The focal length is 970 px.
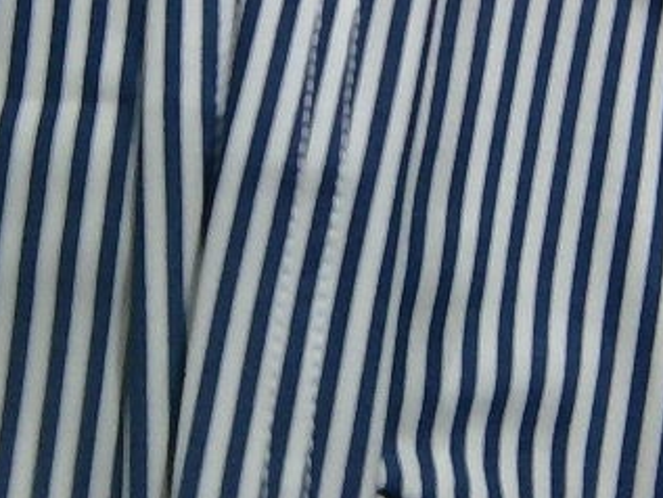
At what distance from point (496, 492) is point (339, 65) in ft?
0.25

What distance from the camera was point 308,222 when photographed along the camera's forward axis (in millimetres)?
160

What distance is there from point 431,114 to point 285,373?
0.05 metres

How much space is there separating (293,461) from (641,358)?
6.4 centimetres

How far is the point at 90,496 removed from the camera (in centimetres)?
16.2

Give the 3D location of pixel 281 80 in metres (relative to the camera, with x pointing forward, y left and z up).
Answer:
(0.158, 0.008, 0.028)

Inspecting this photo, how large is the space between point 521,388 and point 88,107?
0.09m

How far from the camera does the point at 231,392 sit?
15.9cm

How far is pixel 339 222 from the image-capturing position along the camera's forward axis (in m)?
0.16

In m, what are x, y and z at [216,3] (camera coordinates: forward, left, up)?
(0.161, 0.020, 0.042)

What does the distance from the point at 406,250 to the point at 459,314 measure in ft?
0.05

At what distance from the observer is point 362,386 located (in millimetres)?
163

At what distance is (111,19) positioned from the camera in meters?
0.16

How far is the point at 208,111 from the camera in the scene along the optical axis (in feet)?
0.52

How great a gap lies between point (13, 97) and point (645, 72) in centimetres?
11.2

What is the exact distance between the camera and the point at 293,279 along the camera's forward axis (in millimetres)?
160

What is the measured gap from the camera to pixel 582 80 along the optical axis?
17.4cm

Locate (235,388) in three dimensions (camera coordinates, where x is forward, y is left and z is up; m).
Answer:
(0.159, 0.016, -0.022)
